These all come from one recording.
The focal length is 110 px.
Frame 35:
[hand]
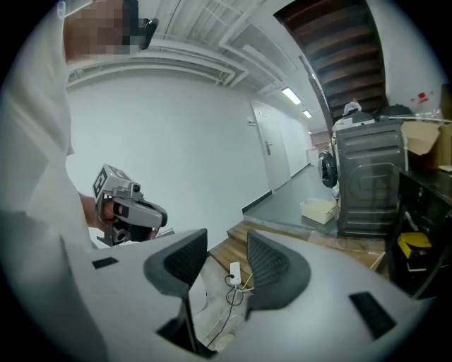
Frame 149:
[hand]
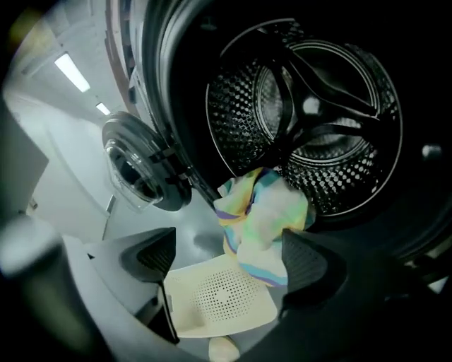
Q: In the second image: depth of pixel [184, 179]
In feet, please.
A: Roughly 1.0 feet.
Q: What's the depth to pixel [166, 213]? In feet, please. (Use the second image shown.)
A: Estimated at 2.7 feet.
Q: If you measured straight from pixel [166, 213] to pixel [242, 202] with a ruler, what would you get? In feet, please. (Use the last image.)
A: The distance is about 2.9 feet.
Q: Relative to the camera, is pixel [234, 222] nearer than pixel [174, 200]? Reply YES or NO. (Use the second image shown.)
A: YES
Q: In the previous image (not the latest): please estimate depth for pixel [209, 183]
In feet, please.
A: Roughly 4.5 feet from the viewpoint.
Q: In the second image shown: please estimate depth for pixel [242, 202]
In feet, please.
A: 0.7 feet, roughly.
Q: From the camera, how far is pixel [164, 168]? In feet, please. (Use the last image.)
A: Around 0.9 feet.
